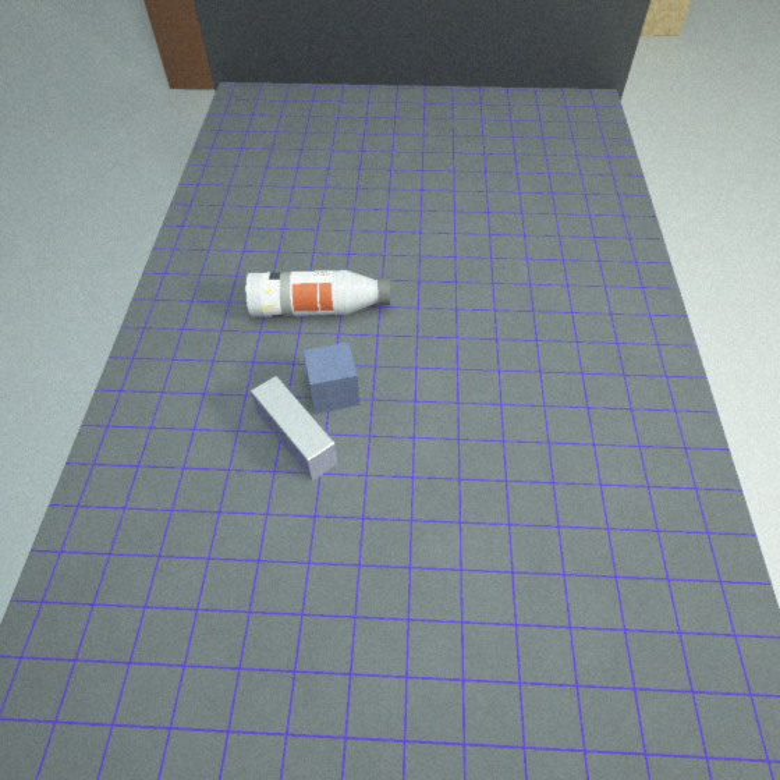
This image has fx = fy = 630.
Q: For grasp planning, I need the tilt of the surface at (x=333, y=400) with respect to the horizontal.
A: 90 deg.
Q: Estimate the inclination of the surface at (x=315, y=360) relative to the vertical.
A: 90 deg.
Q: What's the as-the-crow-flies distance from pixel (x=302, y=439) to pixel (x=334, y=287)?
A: 18.8 centimetres.
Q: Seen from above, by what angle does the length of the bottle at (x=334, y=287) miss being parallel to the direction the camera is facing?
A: 89 deg.
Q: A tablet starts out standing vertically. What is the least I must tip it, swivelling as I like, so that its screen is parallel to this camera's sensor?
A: 54 deg.
